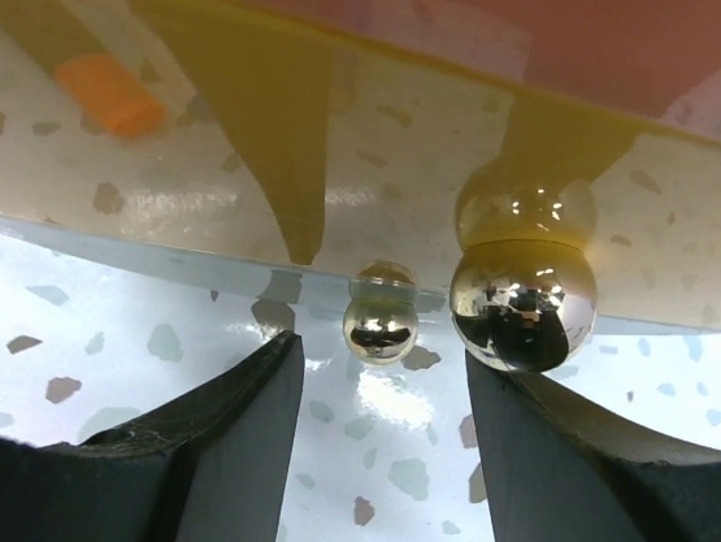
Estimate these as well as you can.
How far from the camera would you say the spot at (185, 380) is (inches)? Answer in JSON.
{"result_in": 7.6}

How far from the spot at (59, 430) is the spot at (160, 507) (inches)? Answer in JSON.
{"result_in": 5.8}

What's the z-distance of the spot at (59, 430) from the camera (inches)? Answer in JSON.
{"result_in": 7.1}

I'm trying to tell which is farther from the camera, the spot at (464, 386) or the spot at (57, 371). Answer in JSON.
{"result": "spot at (464, 386)"}

If I'm looking through this camera, how far away is the spot at (160, 507) (inches)? Answer in JSON.
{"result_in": 2.4}

How far would I have to move to get from the spot at (464, 386) to the spot at (528, 333) in a straight line (inches)? Answer in JSON.
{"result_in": 5.8}

